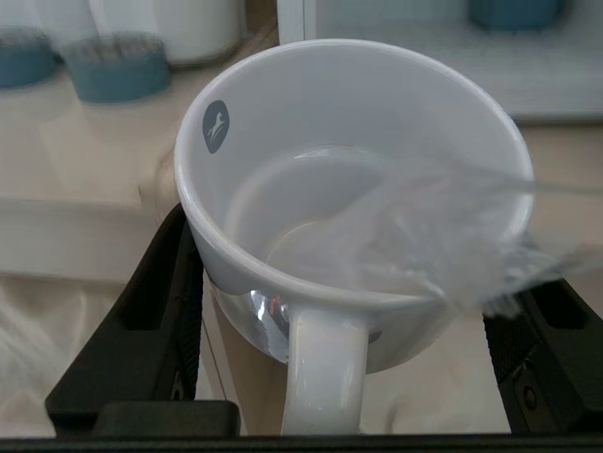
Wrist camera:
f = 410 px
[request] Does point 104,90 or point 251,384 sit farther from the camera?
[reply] point 251,384
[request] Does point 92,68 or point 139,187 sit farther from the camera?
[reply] point 92,68
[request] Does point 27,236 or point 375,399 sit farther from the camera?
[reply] point 375,399
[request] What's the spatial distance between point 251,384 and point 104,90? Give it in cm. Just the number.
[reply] 41.9
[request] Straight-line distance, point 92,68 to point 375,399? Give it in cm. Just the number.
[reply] 56.5
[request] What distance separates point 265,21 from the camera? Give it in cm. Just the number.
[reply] 67.5
